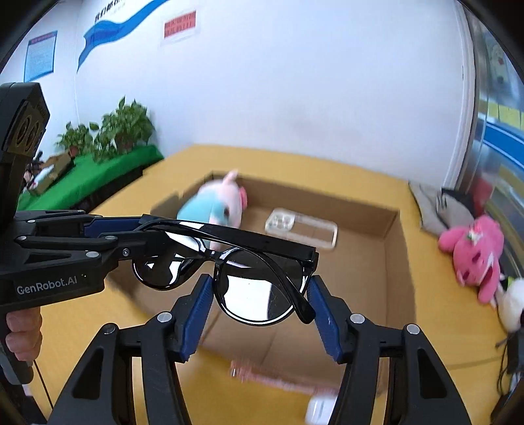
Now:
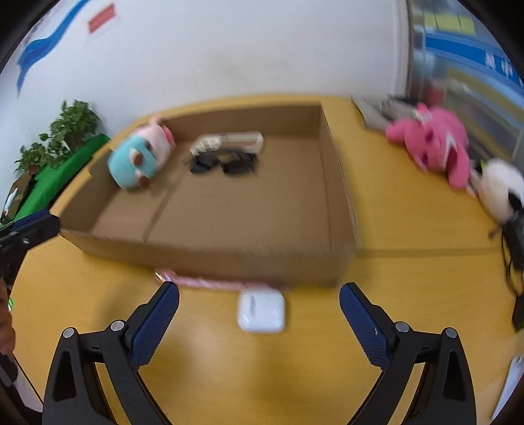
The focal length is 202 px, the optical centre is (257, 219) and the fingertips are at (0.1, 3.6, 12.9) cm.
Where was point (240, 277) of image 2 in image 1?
[313, 383]
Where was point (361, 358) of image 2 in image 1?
out of view
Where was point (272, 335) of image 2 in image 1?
out of view
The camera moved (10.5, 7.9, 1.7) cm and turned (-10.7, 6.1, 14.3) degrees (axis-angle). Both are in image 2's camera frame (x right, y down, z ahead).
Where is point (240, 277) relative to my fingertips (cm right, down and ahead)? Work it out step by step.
Match in image 1: (313, 383)
Lens distortion: too large to triangulate
Estimated depth: about 18.9 cm
Right of the camera: about -1.7 cm
Down from the camera: about 5.7 cm
From the fingertips = (right, down, depth) - fingertips = (-1.7, 5.7, 18.9) - (0.1, 3.6, 12.9) = (-1.8, 2.1, 6.0) cm
Between the fingers? no
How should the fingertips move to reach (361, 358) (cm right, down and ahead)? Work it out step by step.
Match in image 1: out of view, so can't triangulate
Estimated depth: about 13.5 cm
Right of the camera: about 9.7 cm
Down from the camera: about 12.9 cm
From the fingertips = (right, down, depth) - fingertips = (9.7, 12.9, 13.5) - (0.1, 3.6, 12.9) = (9.6, 9.3, 0.6) cm
Between the fingers? no
